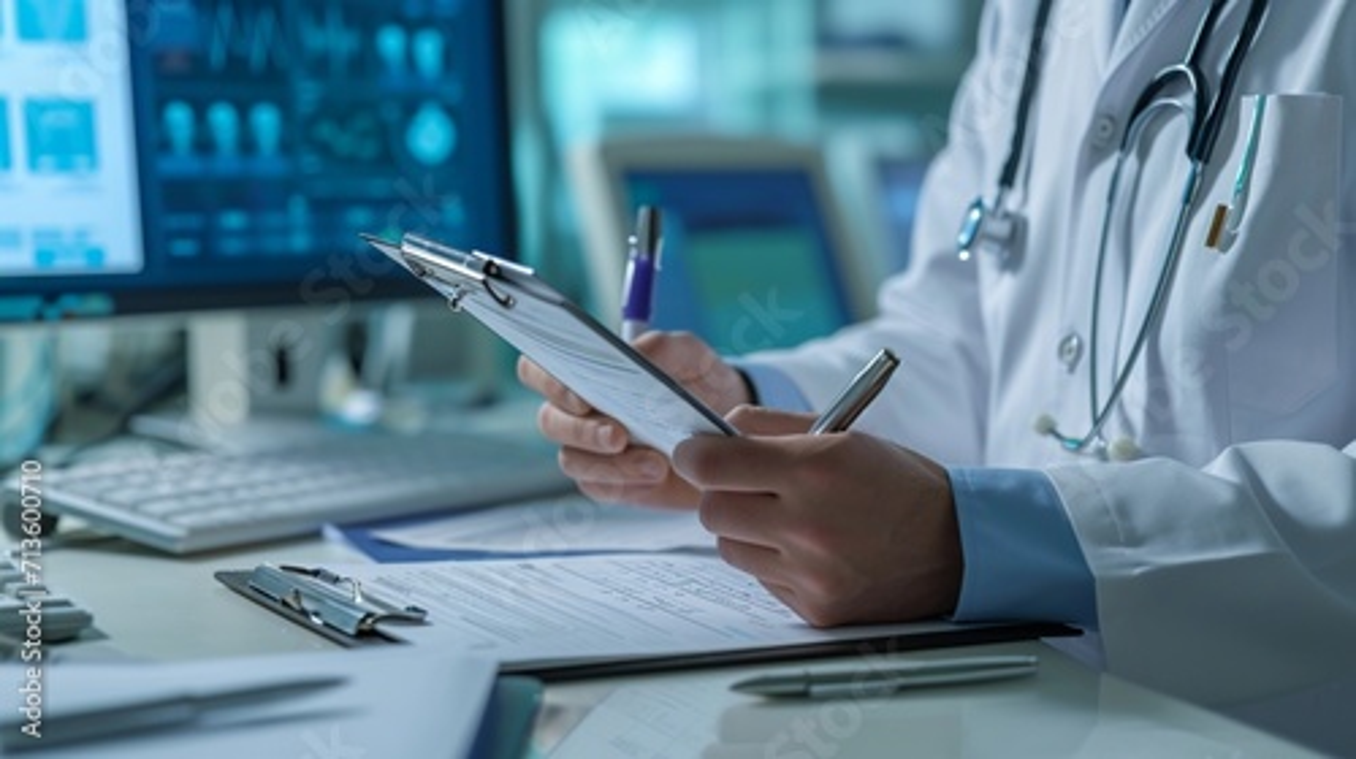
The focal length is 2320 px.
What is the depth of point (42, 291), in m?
1.32
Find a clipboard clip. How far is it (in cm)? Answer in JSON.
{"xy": [329, 600], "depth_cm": 97.1}
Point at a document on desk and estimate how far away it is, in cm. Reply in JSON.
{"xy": [625, 613], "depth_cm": 97.9}
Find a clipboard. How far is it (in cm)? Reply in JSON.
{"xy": [560, 340], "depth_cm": 92.9}
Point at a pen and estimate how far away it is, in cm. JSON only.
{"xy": [885, 679], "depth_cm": 89.2}
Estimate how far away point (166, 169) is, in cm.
138.9
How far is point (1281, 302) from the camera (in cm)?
112.0
